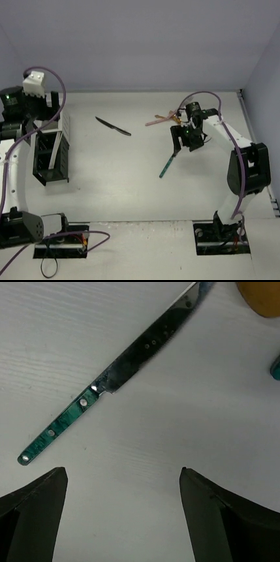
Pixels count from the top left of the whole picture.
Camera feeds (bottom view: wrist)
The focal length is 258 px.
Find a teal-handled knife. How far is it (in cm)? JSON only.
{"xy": [111, 380], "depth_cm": 19.6}
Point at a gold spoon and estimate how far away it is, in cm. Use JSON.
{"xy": [271, 298], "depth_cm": 13.2}
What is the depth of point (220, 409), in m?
0.195
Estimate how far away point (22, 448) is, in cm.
25.3
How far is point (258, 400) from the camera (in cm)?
18.6
